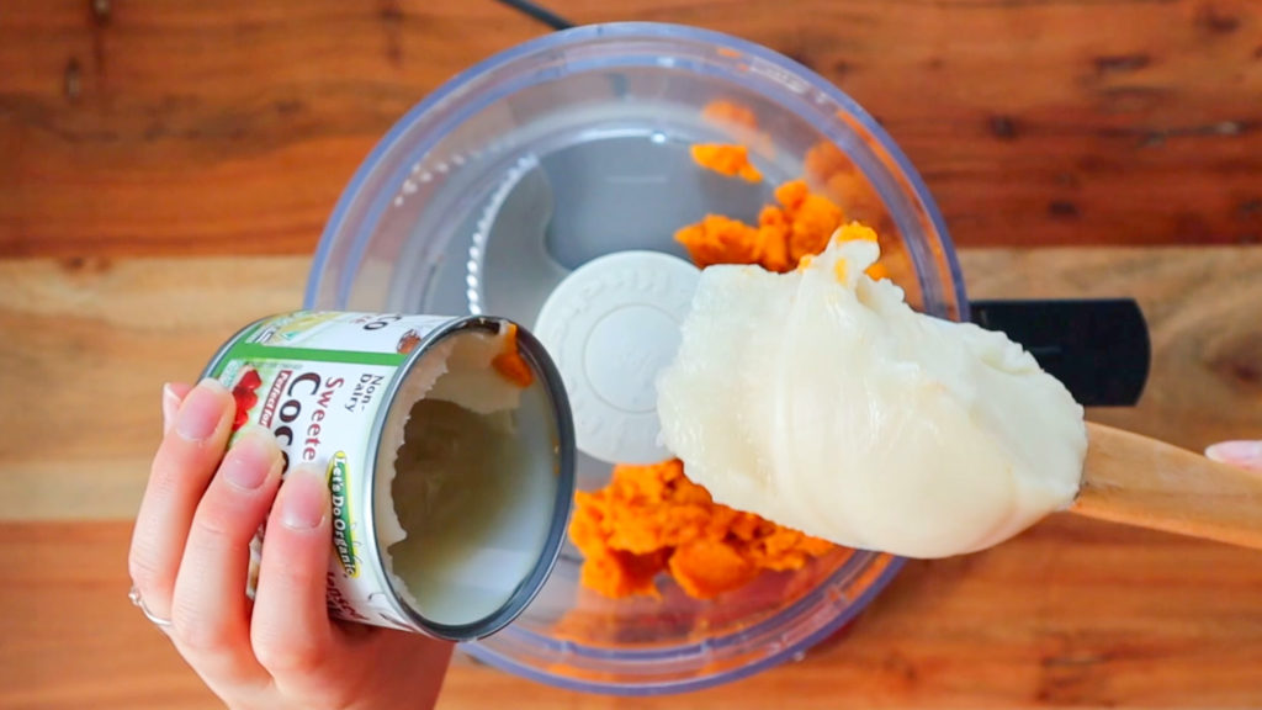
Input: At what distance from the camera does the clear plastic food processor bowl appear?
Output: 40.6 cm.
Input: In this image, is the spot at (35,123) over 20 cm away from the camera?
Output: Yes.
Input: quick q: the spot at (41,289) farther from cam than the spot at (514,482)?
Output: Yes.
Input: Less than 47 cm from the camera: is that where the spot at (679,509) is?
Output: Yes.
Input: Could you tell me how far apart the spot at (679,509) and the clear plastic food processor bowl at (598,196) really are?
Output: 10.7 cm.
